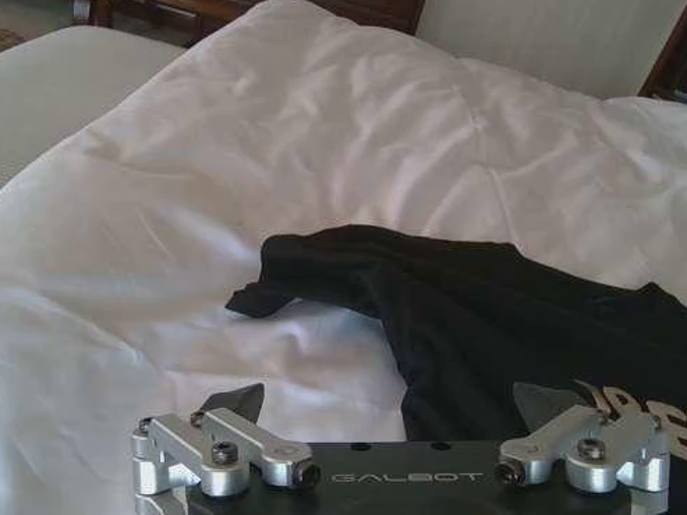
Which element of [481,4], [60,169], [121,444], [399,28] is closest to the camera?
[121,444]

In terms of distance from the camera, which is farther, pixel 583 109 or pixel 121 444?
pixel 583 109

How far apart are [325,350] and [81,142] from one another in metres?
0.300

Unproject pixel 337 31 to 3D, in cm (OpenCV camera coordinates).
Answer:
(-1.2, -53.4, 130.6)

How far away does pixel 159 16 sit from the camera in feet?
10.830

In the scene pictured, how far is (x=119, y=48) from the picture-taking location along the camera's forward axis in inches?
54.65

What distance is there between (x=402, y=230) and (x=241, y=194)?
0.164 metres

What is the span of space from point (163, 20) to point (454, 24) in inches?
68.78

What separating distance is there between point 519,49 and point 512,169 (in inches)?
116.78

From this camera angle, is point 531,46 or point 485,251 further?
point 531,46

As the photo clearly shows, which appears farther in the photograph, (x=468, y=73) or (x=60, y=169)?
(x=468, y=73)

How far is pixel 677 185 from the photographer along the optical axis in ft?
3.125

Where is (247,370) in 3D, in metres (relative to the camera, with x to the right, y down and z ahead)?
(-0.062, 0.073, 0.355)

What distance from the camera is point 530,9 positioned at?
10.746 ft

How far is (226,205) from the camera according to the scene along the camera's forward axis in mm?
497

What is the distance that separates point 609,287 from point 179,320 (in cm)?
43.7

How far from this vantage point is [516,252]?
56.4 centimetres

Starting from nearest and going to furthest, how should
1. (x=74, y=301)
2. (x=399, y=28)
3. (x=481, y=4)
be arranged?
(x=74, y=301) → (x=399, y=28) → (x=481, y=4)

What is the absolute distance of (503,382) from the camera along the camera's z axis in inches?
15.01

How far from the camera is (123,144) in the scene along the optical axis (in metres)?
0.520

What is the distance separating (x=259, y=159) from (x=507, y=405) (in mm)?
375

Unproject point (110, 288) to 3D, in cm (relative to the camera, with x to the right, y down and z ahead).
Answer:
(-14.7, 2.0, 35.1)

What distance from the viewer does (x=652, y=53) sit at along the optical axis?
3361 mm
